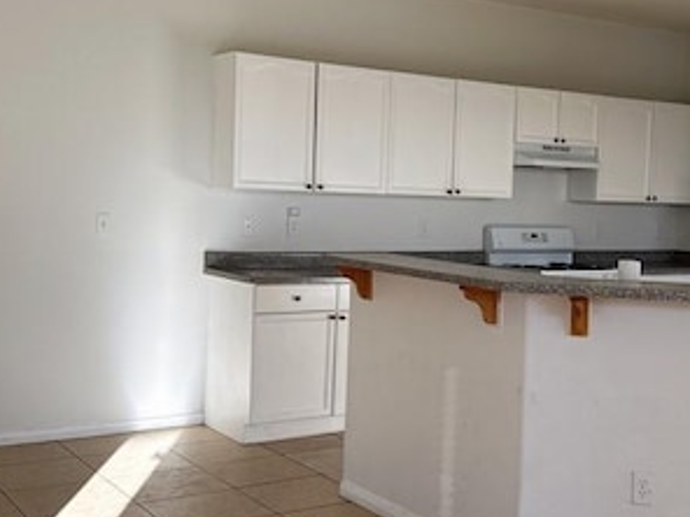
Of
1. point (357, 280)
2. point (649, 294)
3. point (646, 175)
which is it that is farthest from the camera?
point (646, 175)

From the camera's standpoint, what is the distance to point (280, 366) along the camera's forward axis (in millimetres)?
5498

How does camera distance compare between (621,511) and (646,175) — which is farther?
(646,175)

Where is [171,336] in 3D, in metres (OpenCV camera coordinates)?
(-0.95, 0.43, 5.80)

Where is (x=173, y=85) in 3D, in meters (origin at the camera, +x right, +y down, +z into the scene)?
(-0.93, -0.96, 5.69)

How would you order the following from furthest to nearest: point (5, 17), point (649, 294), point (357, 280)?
1. point (5, 17)
2. point (357, 280)
3. point (649, 294)

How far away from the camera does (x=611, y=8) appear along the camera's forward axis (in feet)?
22.0

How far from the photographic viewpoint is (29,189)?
5.35 metres

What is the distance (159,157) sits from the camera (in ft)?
18.6

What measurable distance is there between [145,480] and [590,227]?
12.7ft

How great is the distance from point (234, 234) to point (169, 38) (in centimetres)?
115

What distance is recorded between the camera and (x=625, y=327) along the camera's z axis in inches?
132

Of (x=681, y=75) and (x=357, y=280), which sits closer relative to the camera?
(x=357, y=280)

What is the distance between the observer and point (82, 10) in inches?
213

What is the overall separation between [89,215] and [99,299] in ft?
1.48

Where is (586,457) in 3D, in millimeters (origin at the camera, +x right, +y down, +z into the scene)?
(838, 693, 3438)

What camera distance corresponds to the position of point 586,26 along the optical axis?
7.10 metres

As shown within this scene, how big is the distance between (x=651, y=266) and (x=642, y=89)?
1.37 metres

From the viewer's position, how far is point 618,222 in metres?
7.40

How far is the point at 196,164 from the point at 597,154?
2803 millimetres

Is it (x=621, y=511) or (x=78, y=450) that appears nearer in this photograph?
(x=621, y=511)

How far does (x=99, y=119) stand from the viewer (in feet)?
18.0

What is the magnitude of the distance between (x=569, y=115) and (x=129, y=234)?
300 centimetres
